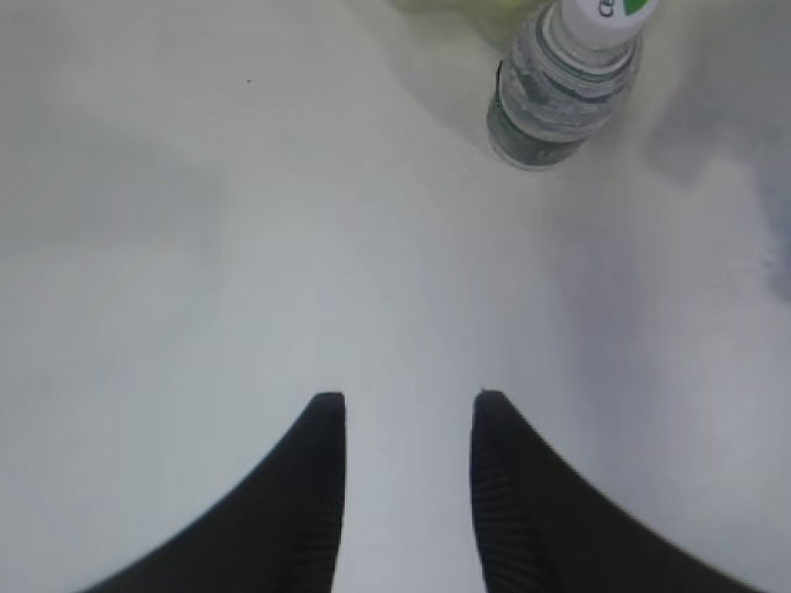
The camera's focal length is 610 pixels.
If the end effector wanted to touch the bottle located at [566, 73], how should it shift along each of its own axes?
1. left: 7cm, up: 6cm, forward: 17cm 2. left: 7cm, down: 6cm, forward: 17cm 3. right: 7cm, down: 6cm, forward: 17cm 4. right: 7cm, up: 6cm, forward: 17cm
4
